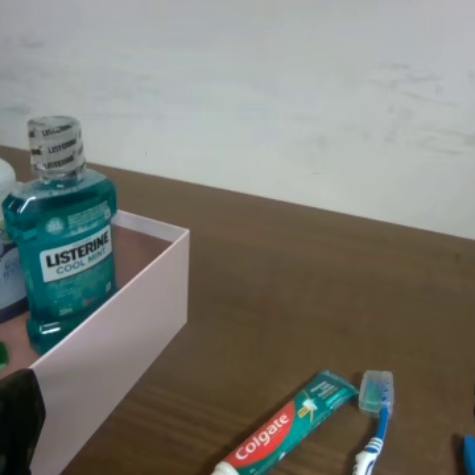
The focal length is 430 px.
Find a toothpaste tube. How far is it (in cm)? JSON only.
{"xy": [329, 389], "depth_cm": 31.1}
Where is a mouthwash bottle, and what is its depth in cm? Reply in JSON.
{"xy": [60, 209], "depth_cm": 27.6}
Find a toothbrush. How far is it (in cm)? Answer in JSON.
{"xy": [376, 384], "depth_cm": 31.8}
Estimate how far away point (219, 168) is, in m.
0.65
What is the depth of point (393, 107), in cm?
54.6
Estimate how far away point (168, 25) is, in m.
0.58
